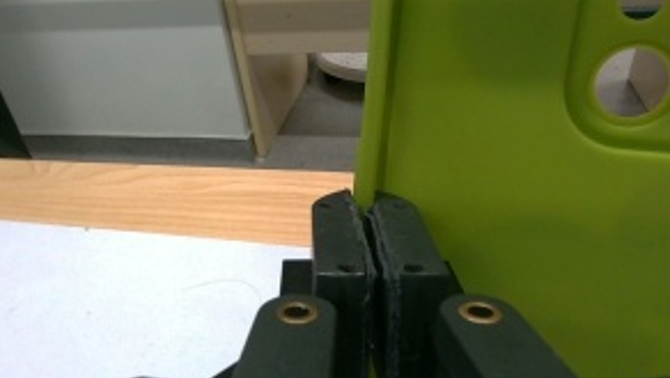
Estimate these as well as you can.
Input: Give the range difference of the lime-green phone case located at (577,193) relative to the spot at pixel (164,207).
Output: -218 millimeters
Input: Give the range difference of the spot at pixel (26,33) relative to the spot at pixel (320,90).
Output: -494 millimeters
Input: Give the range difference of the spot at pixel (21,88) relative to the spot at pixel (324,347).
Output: 1464 millimeters
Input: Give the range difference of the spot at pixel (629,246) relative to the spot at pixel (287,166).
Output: -1388 millimeters
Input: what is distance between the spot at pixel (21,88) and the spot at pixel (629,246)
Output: 1792 millimeters
